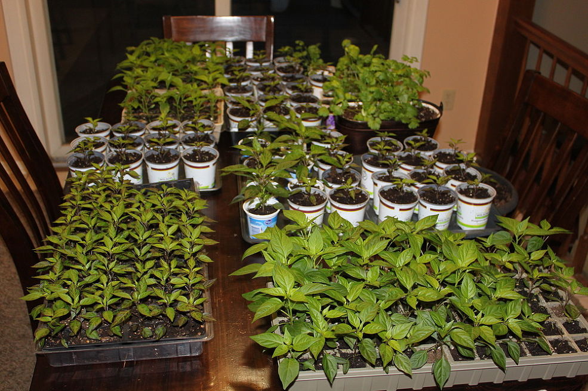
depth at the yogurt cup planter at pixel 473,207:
6.1 feet.
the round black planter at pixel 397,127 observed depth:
7.1 feet.
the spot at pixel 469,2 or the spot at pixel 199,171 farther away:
The spot at pixel 469,2.
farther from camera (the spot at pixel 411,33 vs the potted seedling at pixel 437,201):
The spot at pixel 411,33.
